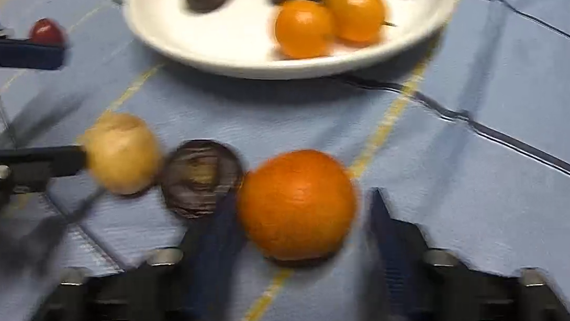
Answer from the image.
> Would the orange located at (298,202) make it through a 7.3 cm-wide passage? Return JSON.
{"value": true}
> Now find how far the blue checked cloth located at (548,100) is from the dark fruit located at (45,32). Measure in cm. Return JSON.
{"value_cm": 40.0}
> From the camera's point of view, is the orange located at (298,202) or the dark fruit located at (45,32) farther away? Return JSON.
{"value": "dark fruit"}
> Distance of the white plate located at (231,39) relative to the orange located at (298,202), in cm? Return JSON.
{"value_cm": 14.4}
